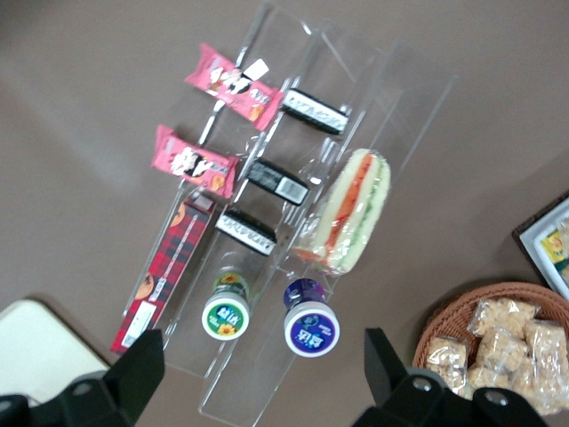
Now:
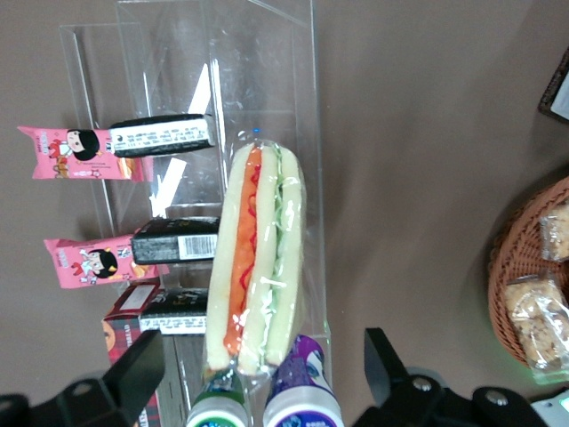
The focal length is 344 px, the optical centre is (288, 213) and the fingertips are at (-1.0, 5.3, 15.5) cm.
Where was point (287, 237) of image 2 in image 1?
[372, 211]
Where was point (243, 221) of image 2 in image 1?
[351, 188]
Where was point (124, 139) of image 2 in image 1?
[294, 100]
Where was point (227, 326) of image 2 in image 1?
[329, 237]
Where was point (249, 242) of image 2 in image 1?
[350, 202]
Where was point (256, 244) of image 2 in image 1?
[354, 205]
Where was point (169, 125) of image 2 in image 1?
[325, 109]
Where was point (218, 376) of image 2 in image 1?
[236, 285]
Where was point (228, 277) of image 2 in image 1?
[335, 213]
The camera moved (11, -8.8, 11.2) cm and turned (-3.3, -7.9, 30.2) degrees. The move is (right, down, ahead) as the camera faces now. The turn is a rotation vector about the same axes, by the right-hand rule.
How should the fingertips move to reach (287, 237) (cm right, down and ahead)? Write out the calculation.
Same point in image 1: (372, 211)
Lens distortion: small
Corrected for the turn = (372, 211) rotated by (3.3, 7.9, -30.2) degrees = (404, 135)
Parallax in x = 404 − 287 = 117 px
Pixels from centre = 404 − 288 = 116 px
Depth = (focal length × move right − pixels from centre × move ahead) ÷ parallax = (344 × 11 − 116 × 11.2) ÷ 117 = (3784 − 1299.2) ÷ 117 = 2484.8 ÷ 117 = 21.2 cm
Right of the camera = (x − centre x) × depth ÷ focal length = (287 − 288) × 21.2 ÷ 344 = -0.1 cm
Down from the camera = (y − centre y) × depth ÷ focal length = (237 − 213) × 21.2 ÷ 344 = 1.5 cm
Offset = (right, down, depth) − fingertips = (-0.1, 1.5, 21.2) − (-1.0, 5.3, 15.5) = (0.9, -3.8, 5.7) cm
Would the fingertips close on that exact spot? no
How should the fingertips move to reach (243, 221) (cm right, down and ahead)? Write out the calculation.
Same point in image 1: (351, 188)
Lens distortion: small
Corrected for the turn = (351, 188) rotated by (3.3, 7.9, -30.2) degrees = (373, 126)
Parallax in x = 373 − 243 = 130 px
Pixels from centre = 373 − 288 = 85 px
Depth = (focal length × move right − pixels from centre × move ahead) ÷ parallax = (344 × 11 − 85 × 11.2) ÷ 130 = (3784 − 952) ÷ 130 = 2832 ÷ 130 = 21.8 cm
Right of the camera = (x − centre x) × depth ÷ focal length = (243 − 288) × 21.8 ÷ 344 = -2.9 cm
Down from the camera = (y − centre y) × depth ÷ focal length = (221 − 213) × 21.8 ÷ 344 = 0.5 cm
Offset = (right, down, depth) − fingertips = (-2.9, 0.5, 21.8) − (-1.0, 5.3, 15.5) = (-1.9, -4.8, 6.3) cm
Would the fingertips close on that exact spot? no
